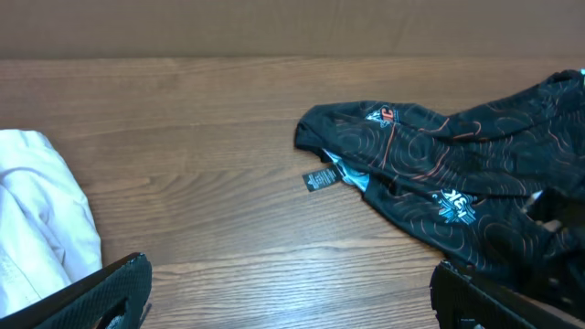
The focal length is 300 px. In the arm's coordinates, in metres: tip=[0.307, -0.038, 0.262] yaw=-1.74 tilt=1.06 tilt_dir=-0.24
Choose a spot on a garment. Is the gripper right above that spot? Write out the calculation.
Garment: at (49, 238)
Going straight down, the gripper lands: below the picture
Error right in the picture ≈ -0.225 m
Error up in the picture ≈ 0.081 m
Picture right, in the arm's axes = (cos(yaw), sin(yaw)) = (cos(-1.74), sin(-1.74)) = (-0.168, -0.986)
Picture up, in the arm's axes = (-sin(yaw), cos(yaw)) = (0.986, -0.168)
Move = error right * picture right + error up * picture up = -0.225 * (-0.168, -0.986) + 0.081 * (0.986, -0.168) = (0.118, 0.208) m
New position = tip + move = (0.307, -0.038) + (0.118, 0.208) = (0.425, 0.170) m
Distance to move = sqrt(0.118^2 + 0.208^2) = 0.239 m
Lined up (within 0.02 m)? 0.239 >= 0.02, so no
